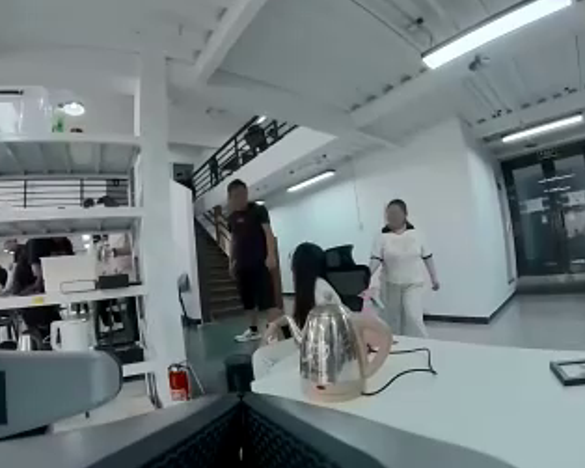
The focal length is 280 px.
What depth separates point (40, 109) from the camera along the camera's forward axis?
1049mm

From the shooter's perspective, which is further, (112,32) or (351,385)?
(112,32)

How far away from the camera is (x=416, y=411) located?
1.521 ft

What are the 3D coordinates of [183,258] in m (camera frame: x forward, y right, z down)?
(3.783, -1.538, 0.331)

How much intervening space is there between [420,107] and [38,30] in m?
3.86

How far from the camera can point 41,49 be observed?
1.39 meters

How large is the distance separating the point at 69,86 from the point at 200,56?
3.434ft

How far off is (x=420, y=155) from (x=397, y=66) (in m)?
1.66

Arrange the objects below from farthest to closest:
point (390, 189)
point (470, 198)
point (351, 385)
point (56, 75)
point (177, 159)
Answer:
point (177, 159)
point (390, 189)
point (470, 198)
point (56, 75)
point (351, 385)

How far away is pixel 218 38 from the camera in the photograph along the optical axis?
177.3cm

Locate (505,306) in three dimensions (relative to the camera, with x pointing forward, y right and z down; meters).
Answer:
(3.737, 3.237, 1.010)

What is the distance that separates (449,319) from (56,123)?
176.16 inches

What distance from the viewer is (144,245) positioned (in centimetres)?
164.3

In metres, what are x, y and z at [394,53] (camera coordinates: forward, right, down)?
(2.317, 0.938, -1.617)

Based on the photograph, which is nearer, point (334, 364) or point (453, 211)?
point (334, 364)

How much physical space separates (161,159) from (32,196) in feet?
18.84

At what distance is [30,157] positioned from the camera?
1.18m

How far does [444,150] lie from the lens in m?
3.64

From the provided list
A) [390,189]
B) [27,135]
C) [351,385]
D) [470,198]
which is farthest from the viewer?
[390,189]

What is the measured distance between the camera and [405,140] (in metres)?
4.05

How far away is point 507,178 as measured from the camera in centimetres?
487.0

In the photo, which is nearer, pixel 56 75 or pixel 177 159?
pixel 56 75

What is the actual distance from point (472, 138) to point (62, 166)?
4.79m
